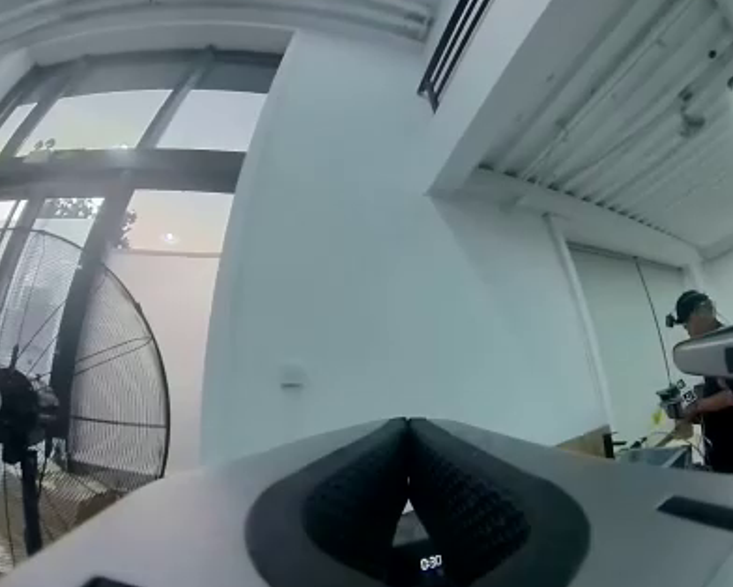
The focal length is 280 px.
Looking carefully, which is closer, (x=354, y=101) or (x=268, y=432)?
(x=268, y=432)

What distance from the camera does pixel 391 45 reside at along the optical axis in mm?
2800

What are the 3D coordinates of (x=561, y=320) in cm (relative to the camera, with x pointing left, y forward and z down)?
(-146.6, 183.1, 21.8)

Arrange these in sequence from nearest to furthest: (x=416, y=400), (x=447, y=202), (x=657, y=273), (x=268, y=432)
(x=268, y=432) < (x=416, y=400) < (x=447, y=202) < (x=657, y=273)

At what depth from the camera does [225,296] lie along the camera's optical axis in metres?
1.329

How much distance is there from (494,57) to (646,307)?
3.514 meters

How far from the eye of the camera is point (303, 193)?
5.455 ft

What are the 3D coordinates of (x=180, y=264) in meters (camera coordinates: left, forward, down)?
(1.196, 1.677, -0.176)

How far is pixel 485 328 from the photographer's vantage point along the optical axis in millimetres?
1628

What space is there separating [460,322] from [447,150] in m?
1.077

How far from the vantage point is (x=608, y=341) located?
84.22 inches

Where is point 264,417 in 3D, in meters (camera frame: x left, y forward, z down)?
(0.458, 1.189, 0.549)

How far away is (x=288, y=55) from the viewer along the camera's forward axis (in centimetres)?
222.7

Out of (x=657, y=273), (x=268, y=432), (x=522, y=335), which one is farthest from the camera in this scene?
(x=657, y=273)

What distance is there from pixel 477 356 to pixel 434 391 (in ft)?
1.159

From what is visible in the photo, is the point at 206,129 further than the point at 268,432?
Yes

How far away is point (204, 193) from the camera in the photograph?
190.8 cm

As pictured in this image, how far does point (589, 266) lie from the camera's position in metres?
2.471

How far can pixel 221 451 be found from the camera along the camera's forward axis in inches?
42.88

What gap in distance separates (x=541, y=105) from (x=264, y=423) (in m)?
2.480

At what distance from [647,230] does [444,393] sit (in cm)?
385.4

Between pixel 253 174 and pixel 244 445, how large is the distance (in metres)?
1.474
